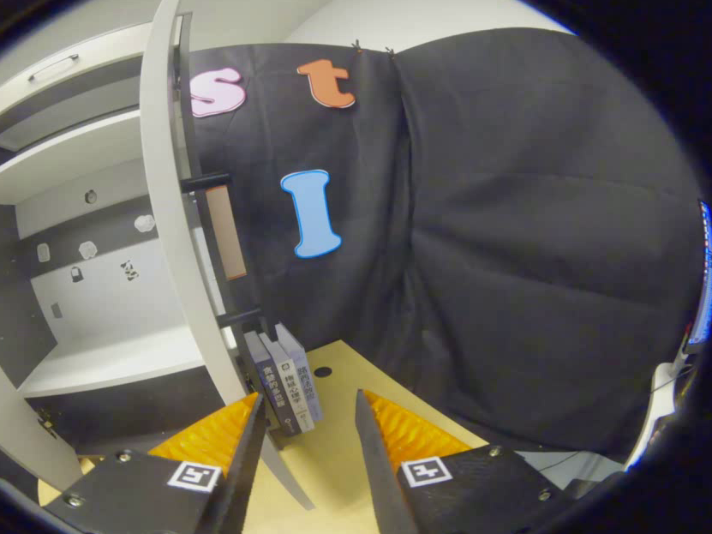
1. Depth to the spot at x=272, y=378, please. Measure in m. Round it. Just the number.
0.46
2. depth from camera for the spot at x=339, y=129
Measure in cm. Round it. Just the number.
75
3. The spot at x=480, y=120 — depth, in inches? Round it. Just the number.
23
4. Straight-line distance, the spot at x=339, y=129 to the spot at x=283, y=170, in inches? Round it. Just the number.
9
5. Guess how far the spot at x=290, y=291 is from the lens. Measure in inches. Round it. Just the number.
31
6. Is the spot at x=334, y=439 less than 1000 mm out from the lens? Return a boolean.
true
